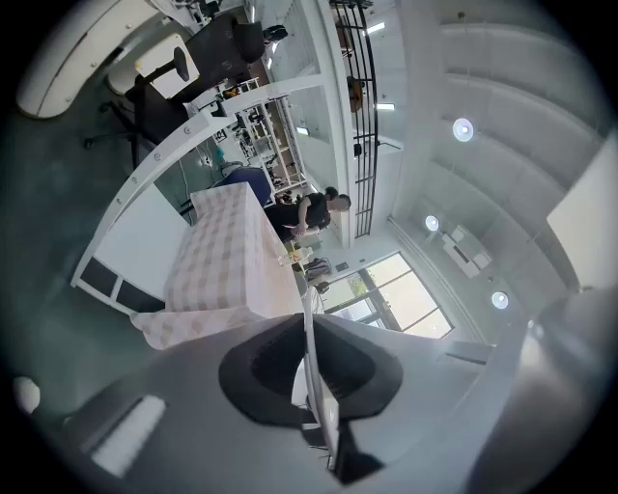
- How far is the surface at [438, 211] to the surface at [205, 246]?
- About 19.0 feet
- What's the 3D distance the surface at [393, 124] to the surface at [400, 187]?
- About 6.7 feet
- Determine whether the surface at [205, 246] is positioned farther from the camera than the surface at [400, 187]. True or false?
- False
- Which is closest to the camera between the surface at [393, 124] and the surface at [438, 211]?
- The surface at [393, 124]
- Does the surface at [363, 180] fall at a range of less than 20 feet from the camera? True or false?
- True
